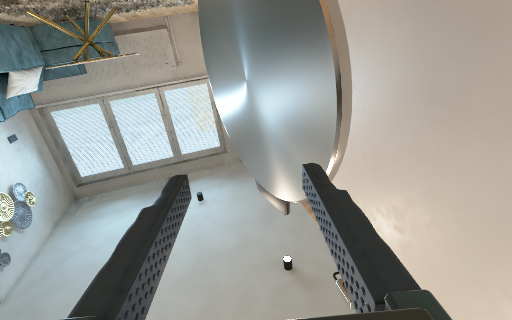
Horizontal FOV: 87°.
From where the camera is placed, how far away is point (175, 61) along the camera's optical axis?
4.302m

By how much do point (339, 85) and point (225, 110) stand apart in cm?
21.1

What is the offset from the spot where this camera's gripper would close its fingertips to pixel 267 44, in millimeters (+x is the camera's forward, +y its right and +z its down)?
(33, 15, -99)

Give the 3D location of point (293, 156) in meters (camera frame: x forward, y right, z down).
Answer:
(0.222, 0.031, -0.003)

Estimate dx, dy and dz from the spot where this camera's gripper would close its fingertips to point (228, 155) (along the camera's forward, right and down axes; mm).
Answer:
(4975, -521, -99)

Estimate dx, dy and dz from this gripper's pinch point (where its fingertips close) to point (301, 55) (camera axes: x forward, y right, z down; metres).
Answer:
(0.001, 0.035, -0.079)

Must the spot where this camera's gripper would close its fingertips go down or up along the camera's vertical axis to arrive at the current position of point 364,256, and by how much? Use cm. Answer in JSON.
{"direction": "down", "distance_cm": 1.8}

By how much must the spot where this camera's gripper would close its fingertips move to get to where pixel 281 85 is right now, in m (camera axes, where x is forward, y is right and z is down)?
(0.034, 0.025, -0.069)

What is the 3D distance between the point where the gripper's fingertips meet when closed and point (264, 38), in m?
0.110

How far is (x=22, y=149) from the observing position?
3.739 metres

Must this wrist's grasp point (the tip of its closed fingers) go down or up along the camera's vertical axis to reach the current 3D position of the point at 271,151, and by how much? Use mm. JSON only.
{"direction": "up", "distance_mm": 21}

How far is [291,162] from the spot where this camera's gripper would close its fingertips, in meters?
0.072

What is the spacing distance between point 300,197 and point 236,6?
0.170 m

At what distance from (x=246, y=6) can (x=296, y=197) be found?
163 millimetres

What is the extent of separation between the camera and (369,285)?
0.077m

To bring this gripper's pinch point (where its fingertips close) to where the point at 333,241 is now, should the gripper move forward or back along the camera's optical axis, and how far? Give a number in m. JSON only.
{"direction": "back", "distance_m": 0.060}

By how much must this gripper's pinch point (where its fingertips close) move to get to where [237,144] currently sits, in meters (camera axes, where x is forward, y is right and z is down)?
(0.177, -0.018, -0.033)

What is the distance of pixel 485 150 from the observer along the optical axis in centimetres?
24.8

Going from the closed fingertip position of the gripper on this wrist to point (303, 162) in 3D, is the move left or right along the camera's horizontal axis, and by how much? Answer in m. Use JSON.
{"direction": "right", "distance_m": 0.044}

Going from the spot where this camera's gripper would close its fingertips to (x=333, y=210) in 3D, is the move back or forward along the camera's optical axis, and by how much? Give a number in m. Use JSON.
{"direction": "back", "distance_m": 0.054}
